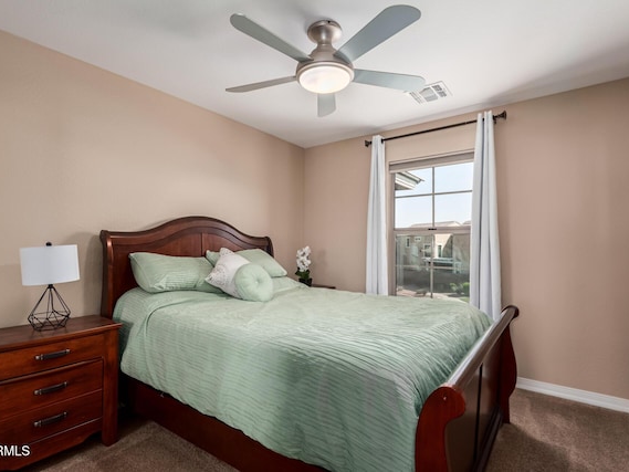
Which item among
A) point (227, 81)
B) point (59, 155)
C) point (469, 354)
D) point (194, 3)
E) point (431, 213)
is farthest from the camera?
point (431, 213)

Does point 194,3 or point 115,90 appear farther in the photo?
point 115,90

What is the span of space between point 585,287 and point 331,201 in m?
2.67

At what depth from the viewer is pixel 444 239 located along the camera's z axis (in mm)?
3582

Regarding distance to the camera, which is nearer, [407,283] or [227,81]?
[227,81]

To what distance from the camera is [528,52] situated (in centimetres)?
236

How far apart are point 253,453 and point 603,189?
3174 mm

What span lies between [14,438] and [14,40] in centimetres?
241

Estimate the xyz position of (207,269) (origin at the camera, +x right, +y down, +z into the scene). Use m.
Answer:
(-0.91, 0.28, 2.80)

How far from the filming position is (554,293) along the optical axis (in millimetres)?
2904

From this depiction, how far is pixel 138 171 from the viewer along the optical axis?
109 inches

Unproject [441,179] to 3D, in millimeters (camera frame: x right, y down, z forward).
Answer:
(1368, -609, 3630)

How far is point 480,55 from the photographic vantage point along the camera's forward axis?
2.40 meters

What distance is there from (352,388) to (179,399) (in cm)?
113

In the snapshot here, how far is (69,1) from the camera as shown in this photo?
5.98ft

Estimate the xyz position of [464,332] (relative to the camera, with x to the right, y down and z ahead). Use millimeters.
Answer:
(832, 534, 1869)

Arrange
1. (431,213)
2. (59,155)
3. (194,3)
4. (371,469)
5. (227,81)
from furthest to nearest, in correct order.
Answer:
(431,213) → (227,81) → (59,155) → (194,3) → (371,469)

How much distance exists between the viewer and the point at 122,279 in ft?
8.18

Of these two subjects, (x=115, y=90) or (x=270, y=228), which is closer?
(x=115, y=90)

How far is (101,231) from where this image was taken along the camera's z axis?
249cm

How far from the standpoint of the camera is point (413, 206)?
381cm

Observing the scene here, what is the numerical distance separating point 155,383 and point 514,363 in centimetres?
230

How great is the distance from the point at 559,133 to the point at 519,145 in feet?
0.99
